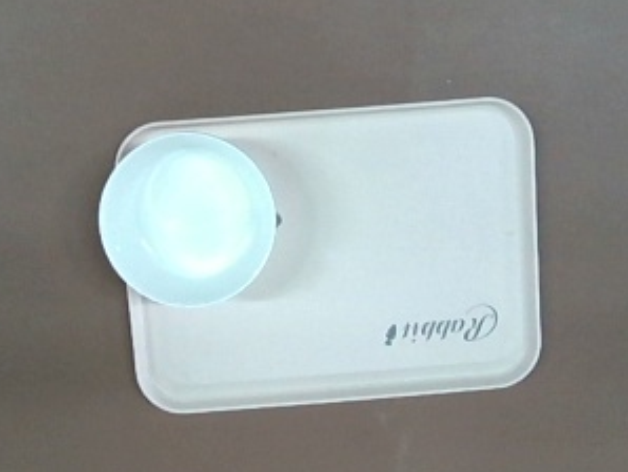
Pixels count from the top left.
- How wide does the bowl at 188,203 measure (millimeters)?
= 119
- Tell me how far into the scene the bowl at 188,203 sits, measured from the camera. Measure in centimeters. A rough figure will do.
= 59
